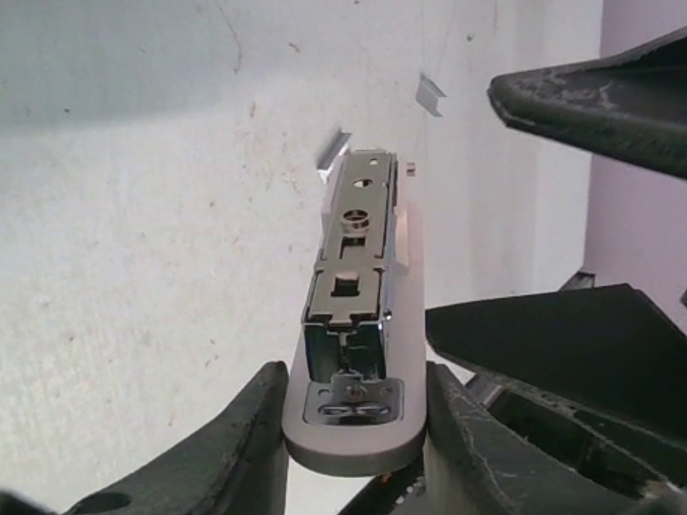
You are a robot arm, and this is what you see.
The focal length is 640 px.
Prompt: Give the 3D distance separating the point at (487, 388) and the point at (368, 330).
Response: Somewhere around 17.5 in.

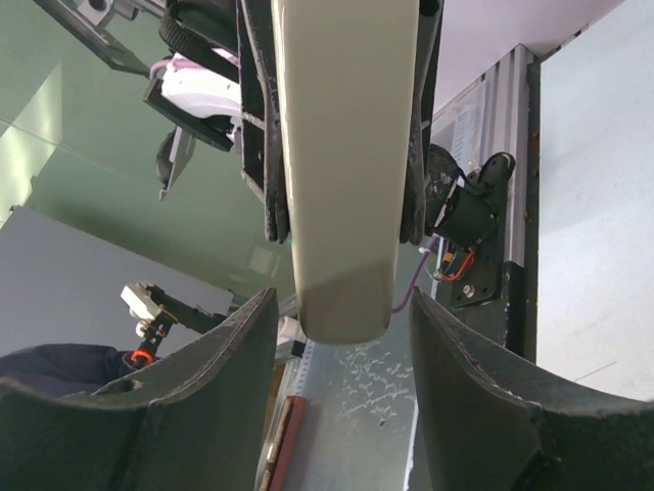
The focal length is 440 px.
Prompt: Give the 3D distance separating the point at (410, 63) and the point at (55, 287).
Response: Somewhere around 84.7 in.

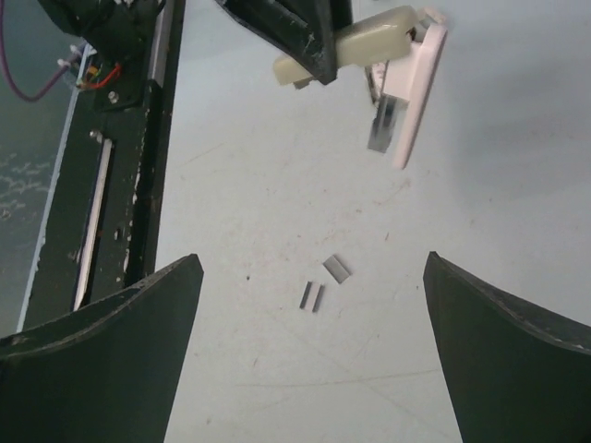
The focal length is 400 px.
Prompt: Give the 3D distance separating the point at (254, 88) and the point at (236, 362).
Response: Somewhere around 12.2 in.

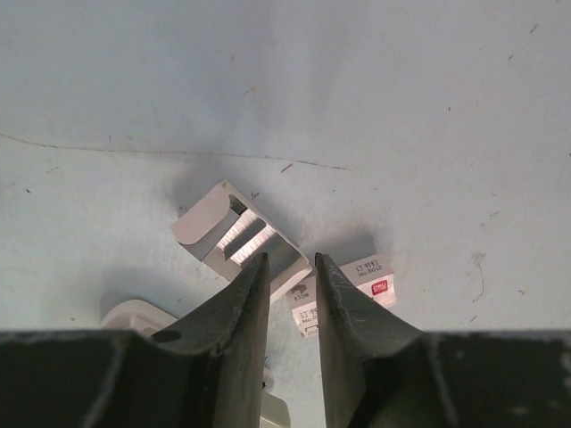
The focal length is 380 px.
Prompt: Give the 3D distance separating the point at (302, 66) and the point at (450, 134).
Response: Somewhere around 3.2 in.

